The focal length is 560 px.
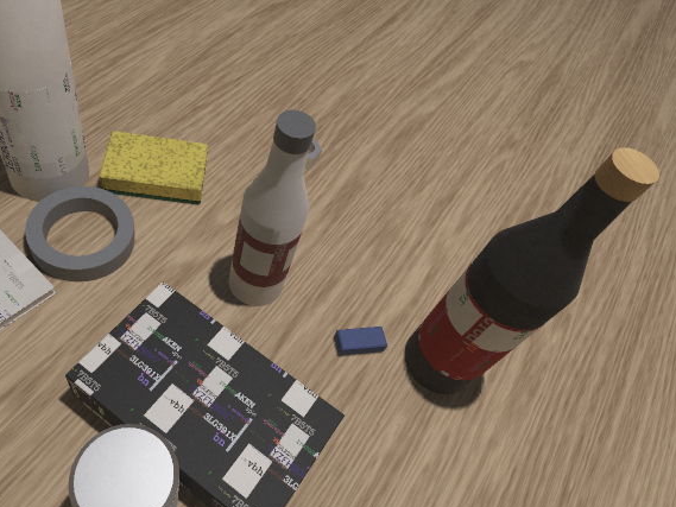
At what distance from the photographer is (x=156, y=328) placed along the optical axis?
1.605 feet

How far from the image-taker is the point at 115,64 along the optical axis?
0.739 meters

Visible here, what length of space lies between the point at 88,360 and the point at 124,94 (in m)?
0.402

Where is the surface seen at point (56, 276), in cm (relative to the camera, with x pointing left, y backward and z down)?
(28.9, -54.0, 2.3)

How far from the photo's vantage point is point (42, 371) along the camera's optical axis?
1.599 feet

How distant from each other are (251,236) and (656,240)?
58.6 centimetres

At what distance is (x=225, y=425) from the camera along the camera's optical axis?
18.01 inches

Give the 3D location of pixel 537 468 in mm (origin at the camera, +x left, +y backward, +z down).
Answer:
(-193, -566, 211)

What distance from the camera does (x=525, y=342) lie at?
64.9 centimetres

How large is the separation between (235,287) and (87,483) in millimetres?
258

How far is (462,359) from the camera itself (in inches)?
20.49

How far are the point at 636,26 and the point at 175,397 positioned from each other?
1.113 metres

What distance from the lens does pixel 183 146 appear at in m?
0.647

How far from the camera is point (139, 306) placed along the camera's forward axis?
1.629 feet

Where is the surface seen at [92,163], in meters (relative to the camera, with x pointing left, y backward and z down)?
(0.294, -0.636, -0.108)

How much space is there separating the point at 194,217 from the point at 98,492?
0.343m

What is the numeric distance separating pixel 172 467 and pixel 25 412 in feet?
0.615

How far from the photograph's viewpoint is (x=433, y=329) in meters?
0.536
